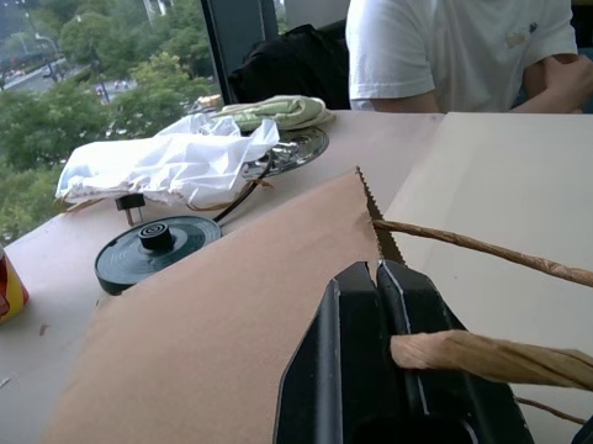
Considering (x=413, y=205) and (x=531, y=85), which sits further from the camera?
(x=531, y=85)

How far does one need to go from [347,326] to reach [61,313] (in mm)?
404

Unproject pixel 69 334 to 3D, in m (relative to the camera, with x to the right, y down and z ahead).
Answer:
(-0.177, 0.089, 0.387)

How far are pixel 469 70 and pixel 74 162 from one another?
2.178ft

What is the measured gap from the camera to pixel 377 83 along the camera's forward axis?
2.727 ft

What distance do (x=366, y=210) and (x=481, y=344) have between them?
89 millimetres

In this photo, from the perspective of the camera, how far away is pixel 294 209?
0.183 meters

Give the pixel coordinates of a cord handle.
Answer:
(519, 364)

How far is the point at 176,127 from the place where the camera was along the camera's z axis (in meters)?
0.678

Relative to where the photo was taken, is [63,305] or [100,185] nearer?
[63,305]

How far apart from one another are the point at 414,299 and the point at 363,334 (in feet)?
0.041

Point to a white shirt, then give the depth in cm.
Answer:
(459, 31), 84.4 cm

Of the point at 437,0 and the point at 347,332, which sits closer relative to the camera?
the point at 347,332

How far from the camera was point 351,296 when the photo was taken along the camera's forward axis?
71 millimetres

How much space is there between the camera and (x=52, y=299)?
42.8cm

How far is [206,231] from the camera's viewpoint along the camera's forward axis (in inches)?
18.00

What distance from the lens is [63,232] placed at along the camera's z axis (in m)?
0.534

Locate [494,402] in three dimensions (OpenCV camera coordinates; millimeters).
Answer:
(24, 22, 56)

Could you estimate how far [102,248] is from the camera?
45.8 cm
